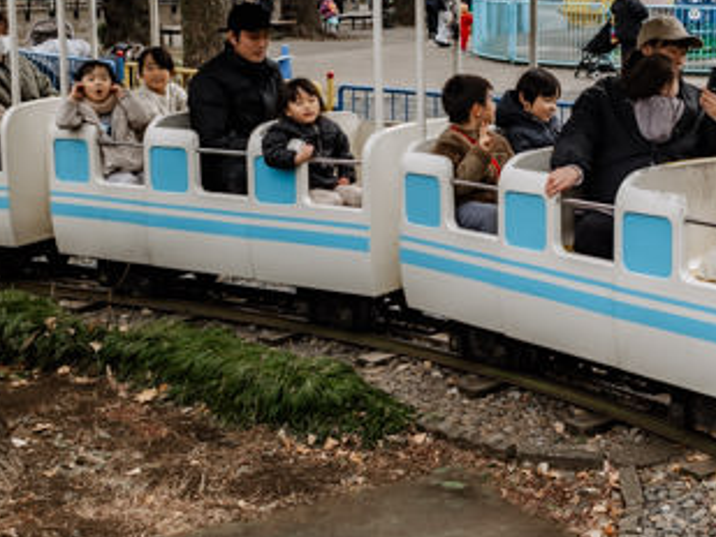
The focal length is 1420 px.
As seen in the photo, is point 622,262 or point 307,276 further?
point 307,276

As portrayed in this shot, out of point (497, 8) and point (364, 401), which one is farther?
point (497, 8)

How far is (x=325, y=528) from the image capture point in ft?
20.0

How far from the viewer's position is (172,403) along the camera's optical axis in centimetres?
773

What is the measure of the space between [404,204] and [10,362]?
7.91ft

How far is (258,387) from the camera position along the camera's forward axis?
24.5 feet

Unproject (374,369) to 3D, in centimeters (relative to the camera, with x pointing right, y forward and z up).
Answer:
(10, 846, -59)

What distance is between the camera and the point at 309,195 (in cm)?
903

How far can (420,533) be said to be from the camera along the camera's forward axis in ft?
19.8

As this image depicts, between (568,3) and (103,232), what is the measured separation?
17.9 m

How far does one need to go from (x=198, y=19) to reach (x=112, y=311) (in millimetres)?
5483

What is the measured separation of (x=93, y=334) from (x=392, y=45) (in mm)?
24324

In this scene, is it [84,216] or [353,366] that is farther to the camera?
[84,216]

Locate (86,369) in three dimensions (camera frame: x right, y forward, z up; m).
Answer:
(-1.50, 8.22, -0.55)

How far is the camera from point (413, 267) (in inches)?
335

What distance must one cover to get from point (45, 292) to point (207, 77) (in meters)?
2.17

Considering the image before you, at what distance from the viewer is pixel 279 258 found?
9.19m

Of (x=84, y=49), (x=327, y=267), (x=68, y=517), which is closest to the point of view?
(x=68, y=517)

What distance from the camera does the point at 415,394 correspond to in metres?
7.95

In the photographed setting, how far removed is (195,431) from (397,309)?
8.18 ft

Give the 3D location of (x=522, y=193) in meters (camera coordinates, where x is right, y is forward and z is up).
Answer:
(0.88, 7.57, 0.40)

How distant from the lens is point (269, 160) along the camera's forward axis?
29.4 feet

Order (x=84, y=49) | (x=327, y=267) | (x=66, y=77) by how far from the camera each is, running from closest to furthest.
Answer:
(x=327, y=267) → (x=66, y=77) → (x=84, y=49)
